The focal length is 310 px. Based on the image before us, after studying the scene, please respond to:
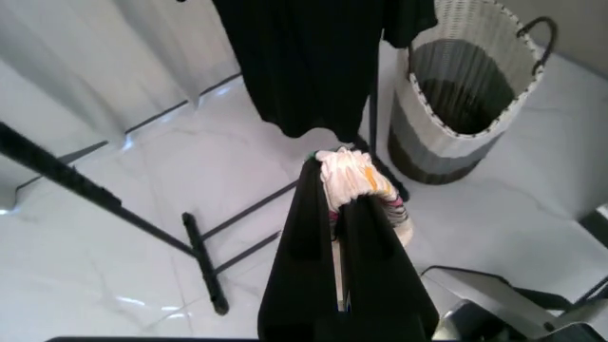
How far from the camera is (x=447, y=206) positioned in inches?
40.09

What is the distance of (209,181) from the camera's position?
4.079ft

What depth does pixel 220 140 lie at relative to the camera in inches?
52.96

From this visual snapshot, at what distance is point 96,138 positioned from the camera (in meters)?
1.399

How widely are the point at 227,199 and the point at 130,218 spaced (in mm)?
470

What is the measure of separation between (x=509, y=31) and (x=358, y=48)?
1.765ft

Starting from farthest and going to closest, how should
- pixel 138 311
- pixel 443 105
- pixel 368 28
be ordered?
pixel 443 105
pixel 138 311
pixel 368 28

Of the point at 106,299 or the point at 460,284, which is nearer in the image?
the point at 460,284

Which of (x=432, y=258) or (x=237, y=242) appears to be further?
(x=237, y=242)

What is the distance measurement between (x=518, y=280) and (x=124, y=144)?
161.3 cm

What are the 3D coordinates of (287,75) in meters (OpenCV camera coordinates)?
(-0.031, -0.211, 0.668)

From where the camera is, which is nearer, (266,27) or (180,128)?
(266,27)

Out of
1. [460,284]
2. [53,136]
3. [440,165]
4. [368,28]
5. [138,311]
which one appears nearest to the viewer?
[368,28]

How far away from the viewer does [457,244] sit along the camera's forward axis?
955 millimetres

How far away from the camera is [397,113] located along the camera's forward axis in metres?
0.901

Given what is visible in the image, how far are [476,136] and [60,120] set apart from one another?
1.516 m

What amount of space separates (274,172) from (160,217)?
48.0 centimetres

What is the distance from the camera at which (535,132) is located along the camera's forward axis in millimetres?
1104

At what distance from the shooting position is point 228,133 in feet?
4.455

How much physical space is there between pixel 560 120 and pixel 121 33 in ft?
5.470

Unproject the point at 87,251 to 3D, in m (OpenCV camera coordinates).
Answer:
(-0.825, 0.304, 1.174)

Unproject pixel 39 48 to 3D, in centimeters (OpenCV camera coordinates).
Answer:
(-92.4, -43.6, 107.0)

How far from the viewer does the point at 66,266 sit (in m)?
1.157
